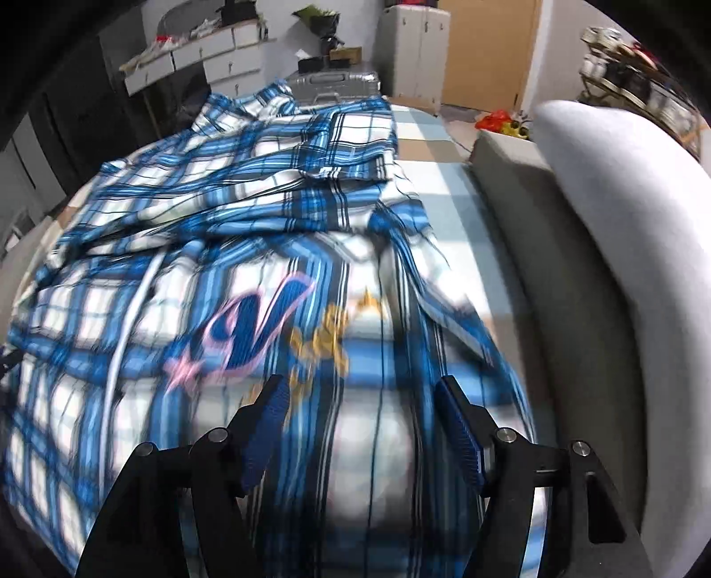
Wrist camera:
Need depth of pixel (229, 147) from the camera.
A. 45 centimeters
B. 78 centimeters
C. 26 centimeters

C. 26 centimeters

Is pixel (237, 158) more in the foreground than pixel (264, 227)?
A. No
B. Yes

A. No

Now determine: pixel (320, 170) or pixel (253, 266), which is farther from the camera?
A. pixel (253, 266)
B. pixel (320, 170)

B. pixel (320, 170)

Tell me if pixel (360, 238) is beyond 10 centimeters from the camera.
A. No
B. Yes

B. Yes

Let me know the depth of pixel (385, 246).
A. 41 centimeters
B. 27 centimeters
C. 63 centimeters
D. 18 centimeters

D. 18 centimeters

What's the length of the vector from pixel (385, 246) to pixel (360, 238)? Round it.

2 centimeters

